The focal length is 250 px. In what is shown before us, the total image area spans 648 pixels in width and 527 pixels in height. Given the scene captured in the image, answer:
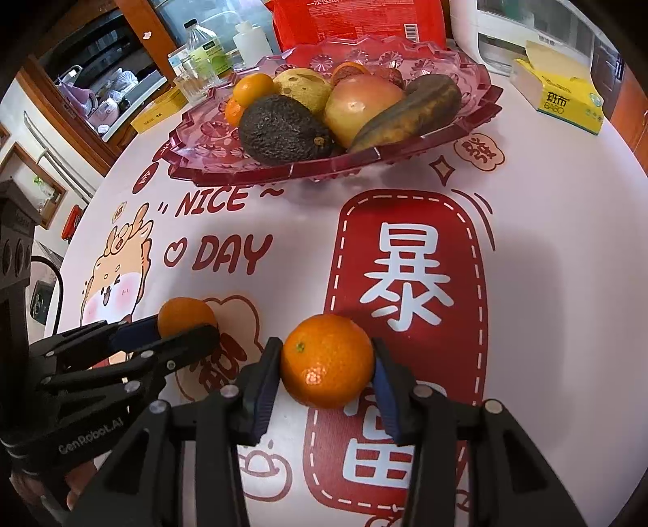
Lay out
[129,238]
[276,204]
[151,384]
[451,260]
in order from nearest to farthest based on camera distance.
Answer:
1. [151,384]
2. [451,260]
3. [276,204]
4. [129,238]

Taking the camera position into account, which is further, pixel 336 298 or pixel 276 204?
pixel 276 204

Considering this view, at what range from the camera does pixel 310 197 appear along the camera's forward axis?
180 millimetres

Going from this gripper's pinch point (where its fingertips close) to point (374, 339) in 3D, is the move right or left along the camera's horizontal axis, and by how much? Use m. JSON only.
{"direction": "right", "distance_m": 0.022}

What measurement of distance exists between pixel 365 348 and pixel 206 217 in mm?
182

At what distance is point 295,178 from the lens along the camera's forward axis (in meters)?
0.095

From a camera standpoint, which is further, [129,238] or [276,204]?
[129,238]

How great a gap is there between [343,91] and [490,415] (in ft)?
0.635

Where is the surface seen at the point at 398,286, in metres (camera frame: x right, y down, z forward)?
(0.043, 0.004, 0.139)

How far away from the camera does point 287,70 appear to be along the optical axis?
17.1cm

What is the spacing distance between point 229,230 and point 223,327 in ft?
0.262

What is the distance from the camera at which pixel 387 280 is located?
14.2 cm

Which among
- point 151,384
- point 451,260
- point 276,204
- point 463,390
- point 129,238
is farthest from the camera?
point 129,238

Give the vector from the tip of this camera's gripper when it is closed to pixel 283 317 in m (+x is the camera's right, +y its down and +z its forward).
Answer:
(-0.026, -0.013, 0.019)

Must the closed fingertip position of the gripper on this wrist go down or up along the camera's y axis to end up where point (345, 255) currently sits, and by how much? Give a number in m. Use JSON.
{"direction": "up", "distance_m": 0.051}

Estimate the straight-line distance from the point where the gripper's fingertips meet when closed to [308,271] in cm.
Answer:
5.1

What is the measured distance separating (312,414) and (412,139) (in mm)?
146

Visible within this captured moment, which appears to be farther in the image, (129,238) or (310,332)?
(129,238)

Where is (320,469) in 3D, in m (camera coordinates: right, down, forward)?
(-0.003, 0.105, 0.108)

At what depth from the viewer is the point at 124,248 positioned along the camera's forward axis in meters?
0.229

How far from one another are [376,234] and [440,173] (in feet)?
0.248

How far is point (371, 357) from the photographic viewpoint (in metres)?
0.102

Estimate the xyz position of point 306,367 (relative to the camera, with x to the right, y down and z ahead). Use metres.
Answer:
(-0.008, 0.036, 0.096)

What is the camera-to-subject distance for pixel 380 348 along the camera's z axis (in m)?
0.107

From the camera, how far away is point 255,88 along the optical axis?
149mm

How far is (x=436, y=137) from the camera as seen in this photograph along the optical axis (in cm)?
8.8

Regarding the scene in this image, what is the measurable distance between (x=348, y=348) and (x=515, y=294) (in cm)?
11.0
